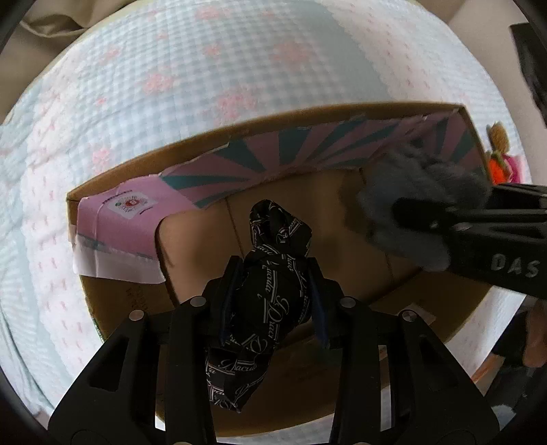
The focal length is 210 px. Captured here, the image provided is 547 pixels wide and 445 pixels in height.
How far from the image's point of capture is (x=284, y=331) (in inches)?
3.56

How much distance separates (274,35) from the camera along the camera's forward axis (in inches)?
8.34

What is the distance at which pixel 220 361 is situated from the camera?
0.07 metres

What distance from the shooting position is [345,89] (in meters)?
0.21

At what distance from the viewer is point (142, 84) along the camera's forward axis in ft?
0.62

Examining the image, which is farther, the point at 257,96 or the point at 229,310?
the point at 257,96

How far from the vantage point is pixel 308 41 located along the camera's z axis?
0.22 meters

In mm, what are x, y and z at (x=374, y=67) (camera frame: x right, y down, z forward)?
(145, -210, 225)

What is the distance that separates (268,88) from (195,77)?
8.9 centimetres

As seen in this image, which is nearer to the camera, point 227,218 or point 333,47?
point 227,218

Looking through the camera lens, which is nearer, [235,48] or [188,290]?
[188,290]

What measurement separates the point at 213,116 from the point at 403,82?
0.916 ft

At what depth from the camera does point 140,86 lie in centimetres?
19.0

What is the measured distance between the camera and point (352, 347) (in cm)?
5.4

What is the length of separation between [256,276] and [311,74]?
0.23 meters

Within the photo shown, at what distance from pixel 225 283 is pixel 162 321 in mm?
33

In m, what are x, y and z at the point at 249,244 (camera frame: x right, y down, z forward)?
(-0.021, 0.027, 0.179)

